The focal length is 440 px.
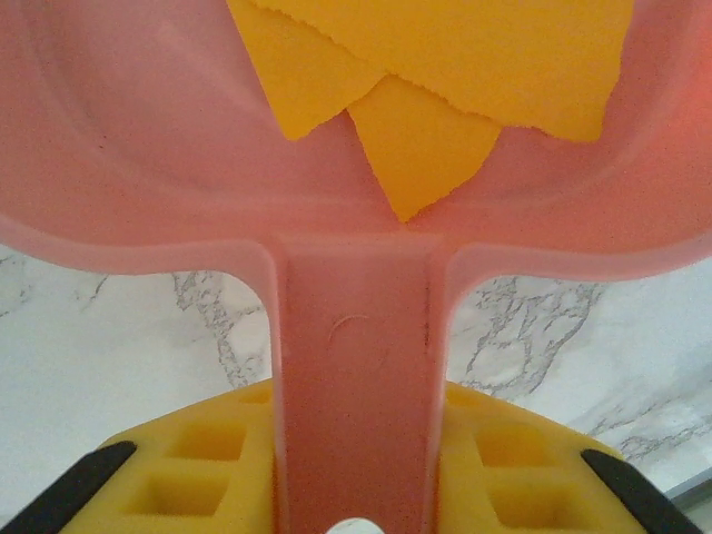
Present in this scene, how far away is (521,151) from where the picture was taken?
9.0 centimetres

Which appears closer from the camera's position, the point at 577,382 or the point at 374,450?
the point at 374,450

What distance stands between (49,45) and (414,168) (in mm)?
73

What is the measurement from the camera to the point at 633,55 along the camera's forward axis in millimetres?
83

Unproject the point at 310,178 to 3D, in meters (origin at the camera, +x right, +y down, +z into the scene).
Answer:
(-0.009, -0.018, 0.092)

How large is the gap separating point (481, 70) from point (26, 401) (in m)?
0.16

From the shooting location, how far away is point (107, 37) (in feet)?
0.28

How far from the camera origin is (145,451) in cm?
6.9

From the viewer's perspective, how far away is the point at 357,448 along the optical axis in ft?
0.23

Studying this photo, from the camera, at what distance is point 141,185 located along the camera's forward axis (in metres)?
0.09

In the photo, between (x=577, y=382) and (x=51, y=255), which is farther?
(x=577, y=382)

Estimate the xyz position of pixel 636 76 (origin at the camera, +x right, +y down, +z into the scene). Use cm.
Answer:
(5.4, -3.6, 8.3)

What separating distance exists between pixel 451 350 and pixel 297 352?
0.251ft

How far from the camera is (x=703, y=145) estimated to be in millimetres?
72

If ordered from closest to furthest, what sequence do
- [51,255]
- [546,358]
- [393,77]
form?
1. [51,255]
2. [393,77]
3. [546,358]

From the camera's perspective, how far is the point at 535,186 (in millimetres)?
90

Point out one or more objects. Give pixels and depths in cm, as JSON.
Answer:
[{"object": "handle", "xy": [356, 379], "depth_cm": 6.8}]
